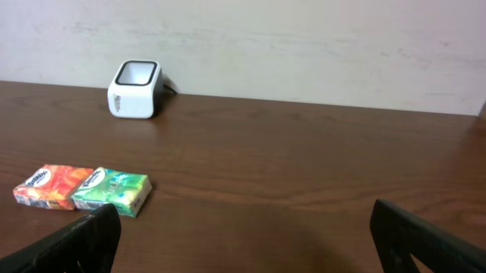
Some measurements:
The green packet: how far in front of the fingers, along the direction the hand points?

16.2 cm

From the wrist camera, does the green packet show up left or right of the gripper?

left

